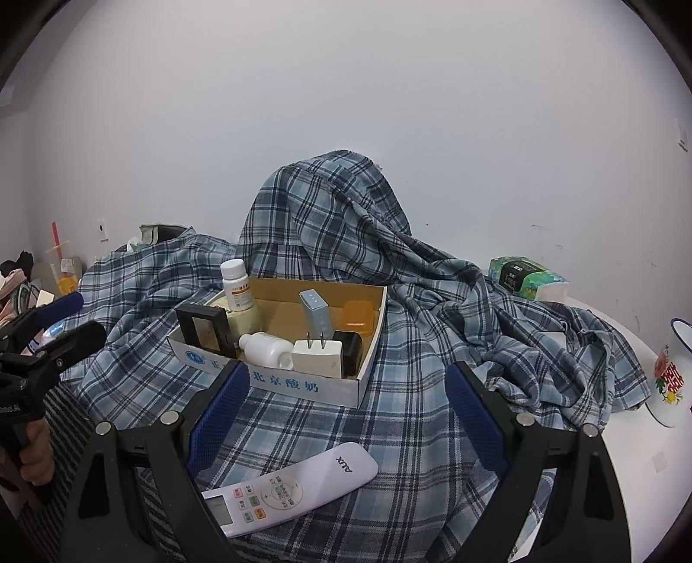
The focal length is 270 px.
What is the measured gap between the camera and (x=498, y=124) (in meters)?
0.387

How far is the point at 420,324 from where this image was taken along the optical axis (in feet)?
1.128

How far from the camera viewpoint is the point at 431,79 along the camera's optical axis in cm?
37.6

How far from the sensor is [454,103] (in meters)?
0.391

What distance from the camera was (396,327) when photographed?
13.58 inches

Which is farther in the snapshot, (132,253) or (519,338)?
(132,253)

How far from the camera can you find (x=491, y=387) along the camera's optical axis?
0.199 metres

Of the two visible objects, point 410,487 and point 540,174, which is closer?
point 410,487

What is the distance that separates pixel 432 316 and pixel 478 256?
27.1cm

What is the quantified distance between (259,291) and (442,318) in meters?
0.288

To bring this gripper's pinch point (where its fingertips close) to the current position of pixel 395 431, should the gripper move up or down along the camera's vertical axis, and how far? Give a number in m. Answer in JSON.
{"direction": "down", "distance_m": 0.087}

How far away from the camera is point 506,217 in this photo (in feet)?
1.527

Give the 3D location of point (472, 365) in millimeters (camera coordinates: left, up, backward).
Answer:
(-144, -86, -267)

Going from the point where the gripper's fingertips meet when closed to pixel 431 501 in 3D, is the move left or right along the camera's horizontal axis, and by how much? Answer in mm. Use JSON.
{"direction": "right", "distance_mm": 59}

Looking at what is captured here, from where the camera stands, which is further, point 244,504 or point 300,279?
point 300,279

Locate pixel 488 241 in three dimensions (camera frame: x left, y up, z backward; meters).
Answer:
(-0.303, 0.101, -0.496)

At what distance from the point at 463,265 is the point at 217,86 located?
66.0cm

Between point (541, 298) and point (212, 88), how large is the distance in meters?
0.810

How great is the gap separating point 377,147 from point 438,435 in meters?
0.485

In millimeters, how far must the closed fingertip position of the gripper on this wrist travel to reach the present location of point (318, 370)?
119

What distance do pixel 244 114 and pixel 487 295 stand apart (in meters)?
0.593

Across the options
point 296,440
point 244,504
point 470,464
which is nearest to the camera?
point 244,504

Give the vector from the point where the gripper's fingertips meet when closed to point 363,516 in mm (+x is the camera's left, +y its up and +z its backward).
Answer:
(-11, -121, -5)

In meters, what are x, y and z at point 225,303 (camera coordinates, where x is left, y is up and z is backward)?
(0.158, -0.019, -0.328)

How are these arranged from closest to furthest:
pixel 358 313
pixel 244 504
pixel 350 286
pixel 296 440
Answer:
pixel 244 504 → pixel 296 440 → pixel 358 313 → pixel 350 286

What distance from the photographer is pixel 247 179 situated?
1.771 ft

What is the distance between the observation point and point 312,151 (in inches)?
19.34
